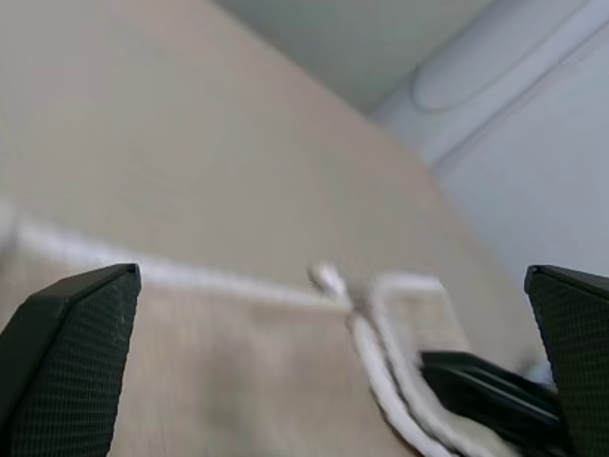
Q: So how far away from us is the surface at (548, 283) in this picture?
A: Approx. 10.0 centimetres
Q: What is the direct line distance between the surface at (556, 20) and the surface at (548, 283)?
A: Approx. 97.7 centimetres
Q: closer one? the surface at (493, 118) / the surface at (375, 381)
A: The surface at (375, 381)
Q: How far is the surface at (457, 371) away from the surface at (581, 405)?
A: Approx. 23.2 centimetres
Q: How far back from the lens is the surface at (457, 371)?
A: Approx. 31.3 centimetres
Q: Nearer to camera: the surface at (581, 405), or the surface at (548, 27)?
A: The surface at (581, 405)
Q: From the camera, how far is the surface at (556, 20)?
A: Approx. 94.6 centimetres
